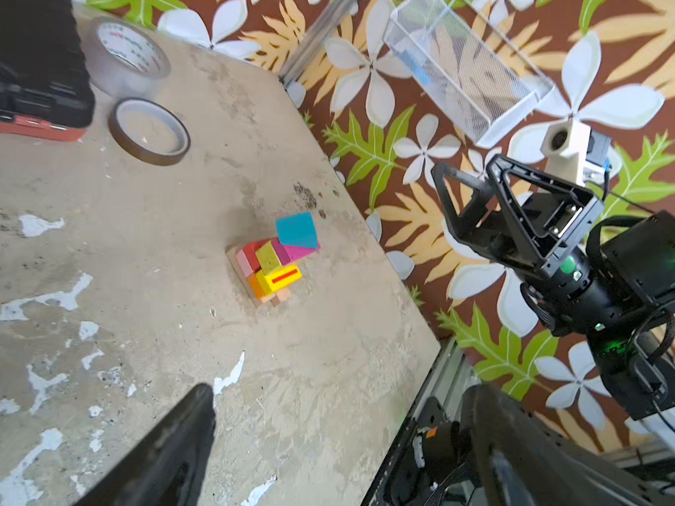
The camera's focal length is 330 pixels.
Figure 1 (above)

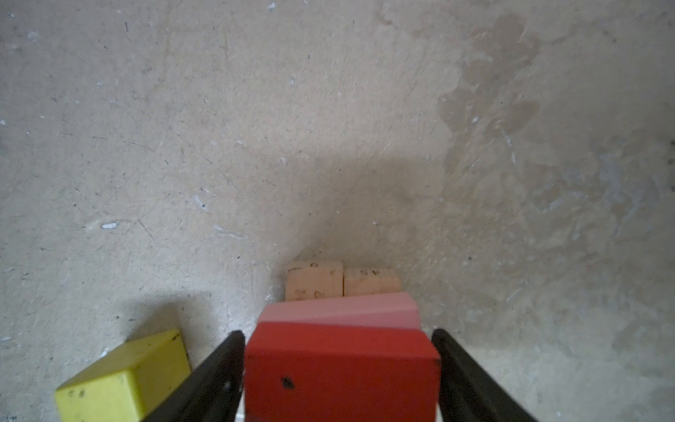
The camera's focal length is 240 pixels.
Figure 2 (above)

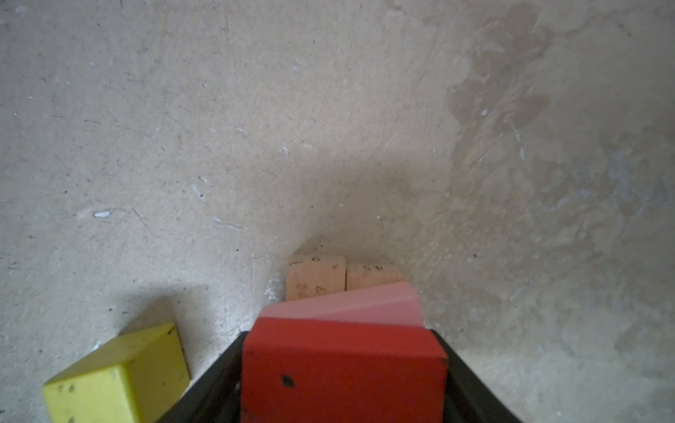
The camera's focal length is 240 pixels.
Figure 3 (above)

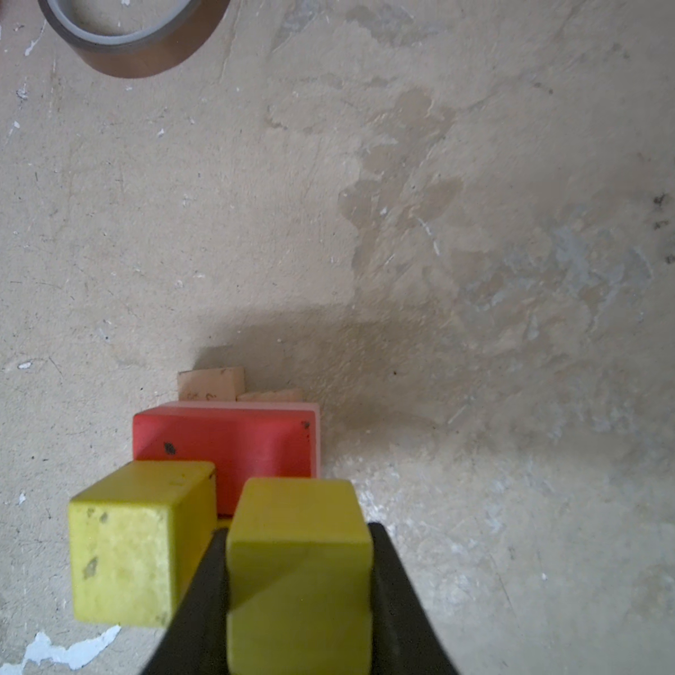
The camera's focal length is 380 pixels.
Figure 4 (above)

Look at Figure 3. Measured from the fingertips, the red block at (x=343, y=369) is 2.7 centimetres away.
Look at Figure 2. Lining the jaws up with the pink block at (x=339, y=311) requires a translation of 0.2 centimetres to the right and 1.6 centimetres up.
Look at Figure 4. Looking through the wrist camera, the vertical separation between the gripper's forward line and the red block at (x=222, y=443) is 0.4 centimetres up.
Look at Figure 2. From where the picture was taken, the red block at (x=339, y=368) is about 7.1 centimetres away.
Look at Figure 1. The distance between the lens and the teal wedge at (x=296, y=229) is 37.4 centimetres.
